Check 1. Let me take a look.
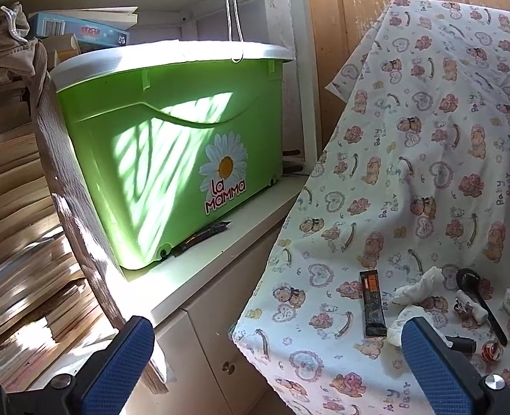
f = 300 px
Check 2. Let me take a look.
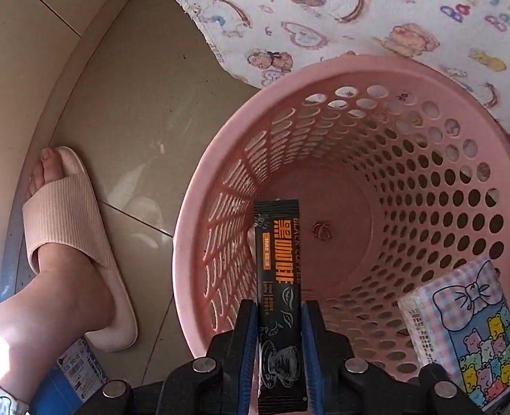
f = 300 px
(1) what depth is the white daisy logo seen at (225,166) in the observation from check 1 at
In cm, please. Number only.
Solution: 45.8
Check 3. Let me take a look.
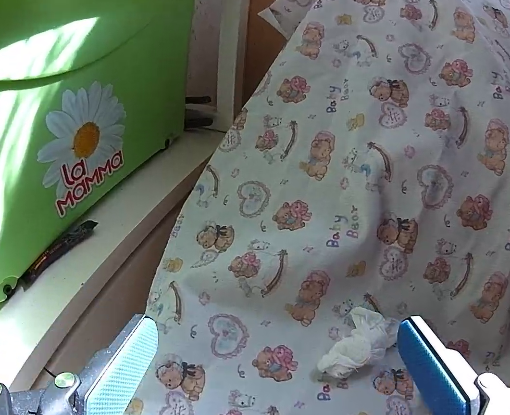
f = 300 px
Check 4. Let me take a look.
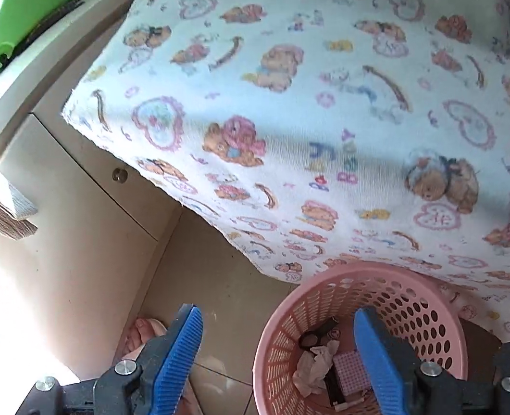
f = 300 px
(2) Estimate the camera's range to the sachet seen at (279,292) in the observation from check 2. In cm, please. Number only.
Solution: 12.3
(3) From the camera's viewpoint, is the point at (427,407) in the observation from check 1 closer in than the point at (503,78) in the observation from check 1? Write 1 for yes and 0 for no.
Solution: 1
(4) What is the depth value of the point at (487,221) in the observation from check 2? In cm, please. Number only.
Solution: 18.2
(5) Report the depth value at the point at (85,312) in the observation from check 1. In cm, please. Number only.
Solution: 28.5
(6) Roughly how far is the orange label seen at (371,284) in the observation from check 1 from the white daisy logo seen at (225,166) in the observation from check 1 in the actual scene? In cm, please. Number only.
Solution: 27.7
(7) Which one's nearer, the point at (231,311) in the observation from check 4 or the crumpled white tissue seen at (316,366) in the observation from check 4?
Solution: crumpled white tissue seen at (316,366) in the observation from check 4
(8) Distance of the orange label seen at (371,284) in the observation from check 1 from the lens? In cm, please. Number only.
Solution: 31.4
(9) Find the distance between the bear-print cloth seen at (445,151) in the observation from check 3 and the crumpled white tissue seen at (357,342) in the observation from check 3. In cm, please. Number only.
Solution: 17.1
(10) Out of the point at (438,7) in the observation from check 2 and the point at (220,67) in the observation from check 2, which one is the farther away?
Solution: point at (220,67) in the observation from check 2
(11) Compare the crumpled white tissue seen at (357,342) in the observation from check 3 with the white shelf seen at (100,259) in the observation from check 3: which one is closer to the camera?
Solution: crumpled white tissue
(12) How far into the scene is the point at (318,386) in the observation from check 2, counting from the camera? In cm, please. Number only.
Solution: 6.9
